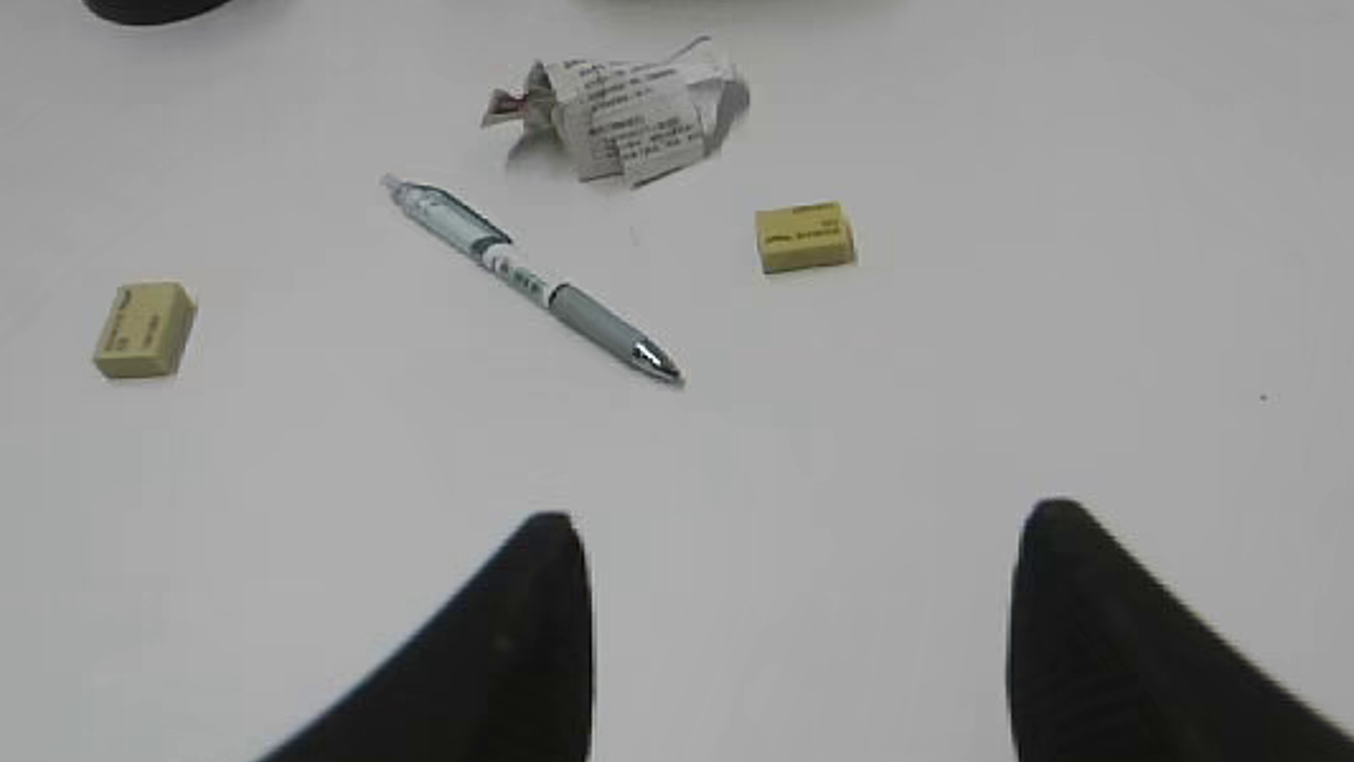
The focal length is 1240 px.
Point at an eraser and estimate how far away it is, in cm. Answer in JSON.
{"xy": [148, 323], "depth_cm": 42.0}
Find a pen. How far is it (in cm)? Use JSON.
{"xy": [453, 222], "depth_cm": 45.1}
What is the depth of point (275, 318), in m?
0.43
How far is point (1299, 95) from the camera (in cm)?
49.3
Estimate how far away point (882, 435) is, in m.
0.40
